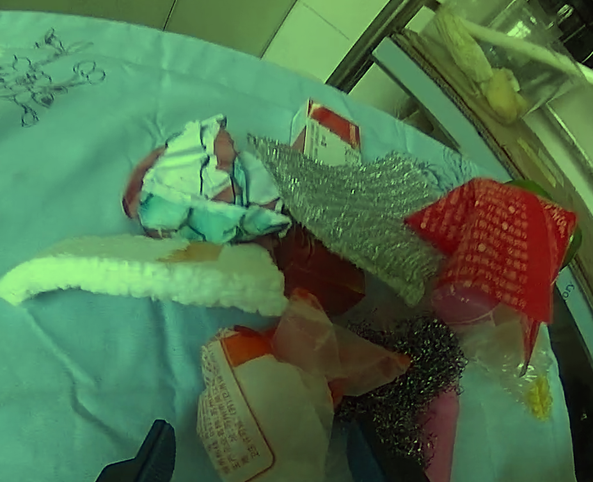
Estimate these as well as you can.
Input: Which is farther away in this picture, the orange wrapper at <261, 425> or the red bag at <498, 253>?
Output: From the camera's viewpoint, the farther of the orange wrapper at <261, 425> and the red bag at <498, 253> is the red bag.
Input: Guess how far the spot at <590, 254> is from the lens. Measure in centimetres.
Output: From where the picture was taken, the spot at <590, 254> is about 44.8 centimeters away.
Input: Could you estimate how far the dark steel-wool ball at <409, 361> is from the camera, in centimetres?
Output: In this image, the depth of the dark steel-wool ball at <409, 361> is roughly 13.2 centimeters.
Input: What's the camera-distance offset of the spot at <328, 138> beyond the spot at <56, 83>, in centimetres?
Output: The spot at <328, 138> sits deeper in the scene than the spot at <56, 83>, by 5.3 centimeters.
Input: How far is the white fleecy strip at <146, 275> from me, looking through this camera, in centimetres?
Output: Relative to the camera, the white fleecy strip at <146, 275> sits at a depth of 10.8 centimeters.
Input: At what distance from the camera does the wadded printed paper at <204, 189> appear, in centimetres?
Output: The wadded printed paper at <204, 189> has a depth from the camera of 13.8 centimeters.
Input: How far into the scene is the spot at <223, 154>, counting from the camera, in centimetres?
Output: The distance from the camera to the spot at <223, 154> comes out to 14.3 centimeters.
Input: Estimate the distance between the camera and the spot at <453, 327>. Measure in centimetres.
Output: The spot at <453, 327> is at a depth of 15.1 centimeters.
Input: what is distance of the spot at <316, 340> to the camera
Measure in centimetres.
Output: The spot at <316, 340> appears at a camera distance of 11.2 centimeters.
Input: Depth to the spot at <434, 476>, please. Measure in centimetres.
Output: The depth of the spot at <434, 476> is 14.9 centimeters.
